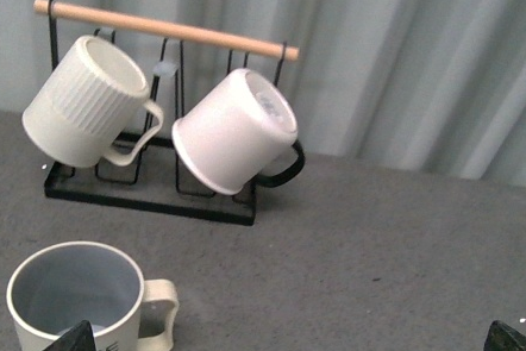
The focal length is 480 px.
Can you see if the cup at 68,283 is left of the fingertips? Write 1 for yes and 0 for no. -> 1
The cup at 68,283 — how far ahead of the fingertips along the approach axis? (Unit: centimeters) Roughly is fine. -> Still 20 centimeters.
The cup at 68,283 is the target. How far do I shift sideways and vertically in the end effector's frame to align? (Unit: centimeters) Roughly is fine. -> The gripper should go 13 centimeters left and 14 centimeters down.
